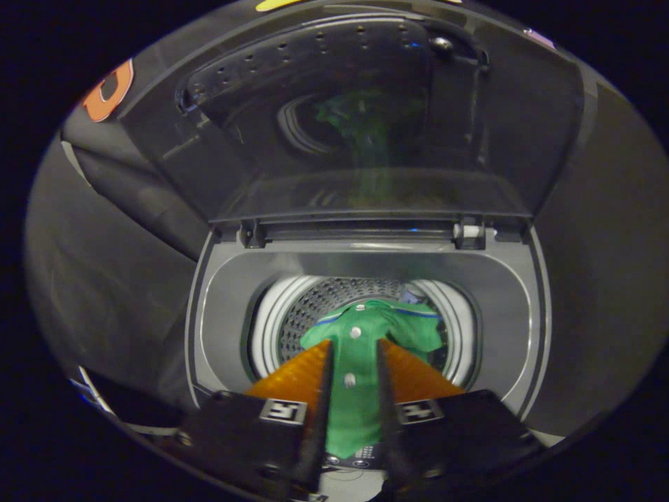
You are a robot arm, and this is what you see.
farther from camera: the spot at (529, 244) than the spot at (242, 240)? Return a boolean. false
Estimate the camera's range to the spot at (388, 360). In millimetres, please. 109
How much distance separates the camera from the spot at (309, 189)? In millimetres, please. 180
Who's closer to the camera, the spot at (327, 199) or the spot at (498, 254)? spot at (498, 254)
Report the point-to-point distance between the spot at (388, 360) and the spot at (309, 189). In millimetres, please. 154
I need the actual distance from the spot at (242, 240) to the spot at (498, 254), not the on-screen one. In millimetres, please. 232
